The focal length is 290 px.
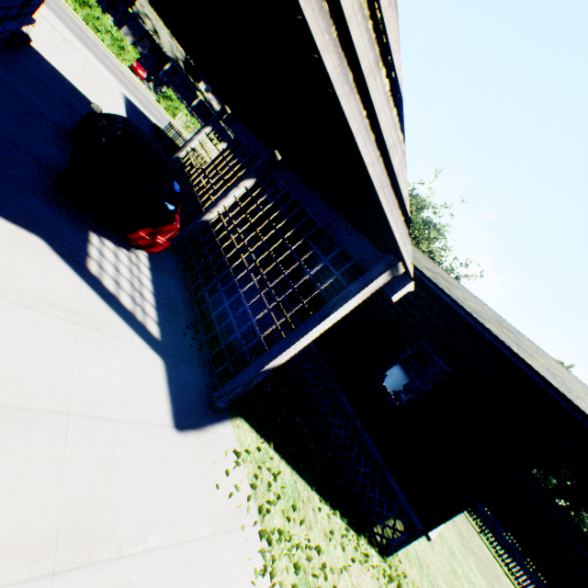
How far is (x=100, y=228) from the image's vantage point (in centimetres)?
564

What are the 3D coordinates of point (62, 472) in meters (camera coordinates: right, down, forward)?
(-1.99, 1.54, 2.54)

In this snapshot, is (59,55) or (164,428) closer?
(164,428)

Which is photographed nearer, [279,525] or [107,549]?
[107,549]

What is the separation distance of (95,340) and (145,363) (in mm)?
736

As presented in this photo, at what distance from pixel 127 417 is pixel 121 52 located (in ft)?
119

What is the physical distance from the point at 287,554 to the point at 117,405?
9.95 ft

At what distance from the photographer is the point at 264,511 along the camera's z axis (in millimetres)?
4176

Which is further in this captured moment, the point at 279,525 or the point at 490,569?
the point at 490,569

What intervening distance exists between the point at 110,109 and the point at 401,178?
14.7m

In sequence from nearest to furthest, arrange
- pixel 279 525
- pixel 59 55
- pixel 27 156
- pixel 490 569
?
pixel 279 525
pixel 27 156
pixel 59 55
pixel 490 569

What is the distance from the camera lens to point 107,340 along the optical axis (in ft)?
12.9

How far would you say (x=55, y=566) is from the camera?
2123 mm

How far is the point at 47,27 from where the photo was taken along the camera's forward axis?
13219mm

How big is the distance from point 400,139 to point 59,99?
10.4 m

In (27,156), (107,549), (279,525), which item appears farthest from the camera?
(27,156)

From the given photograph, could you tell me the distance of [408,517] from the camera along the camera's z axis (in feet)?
19.9

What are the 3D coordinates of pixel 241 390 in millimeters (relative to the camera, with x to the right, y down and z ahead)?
(-846, 1538, 4711)

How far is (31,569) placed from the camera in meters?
2.02

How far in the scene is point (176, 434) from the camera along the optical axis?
3.82 meters

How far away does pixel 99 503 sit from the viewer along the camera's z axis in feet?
8.54

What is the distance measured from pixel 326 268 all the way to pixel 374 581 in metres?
7.66

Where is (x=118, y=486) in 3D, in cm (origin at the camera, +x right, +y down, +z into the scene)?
(-169, 185, 282)
